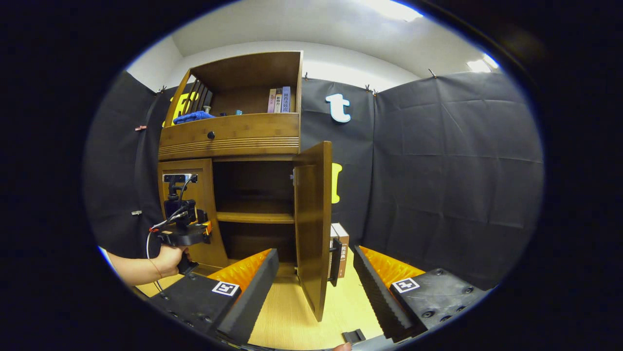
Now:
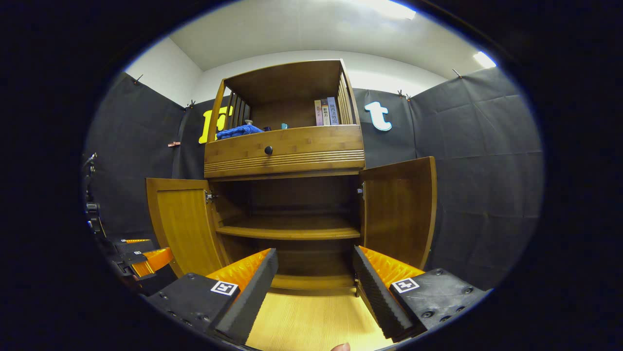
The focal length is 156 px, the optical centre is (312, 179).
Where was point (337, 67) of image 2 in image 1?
[296, 58]
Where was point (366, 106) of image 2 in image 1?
[327, 97]
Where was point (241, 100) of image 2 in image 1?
[204, 87]
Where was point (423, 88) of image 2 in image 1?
[393, 85]
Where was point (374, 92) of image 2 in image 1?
[339, 84]
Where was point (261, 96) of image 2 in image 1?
[223, 83]
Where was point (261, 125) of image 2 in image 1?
[218, 111]
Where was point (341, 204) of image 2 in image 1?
[287, 191]
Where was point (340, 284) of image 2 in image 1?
[284, 272]
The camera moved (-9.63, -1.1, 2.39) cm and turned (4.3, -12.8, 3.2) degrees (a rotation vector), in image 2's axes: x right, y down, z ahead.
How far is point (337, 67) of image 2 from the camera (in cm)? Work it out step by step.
Same point in image 1: (296, 58)
Lens distortion: too large to triangulate
Depth by eye ~ 52.2 cm
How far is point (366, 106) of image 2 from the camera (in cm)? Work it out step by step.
Same point in image 1: (327, 97)
Lens distortion: too large to triangulate
Depth by eye ~ 99.8 cm
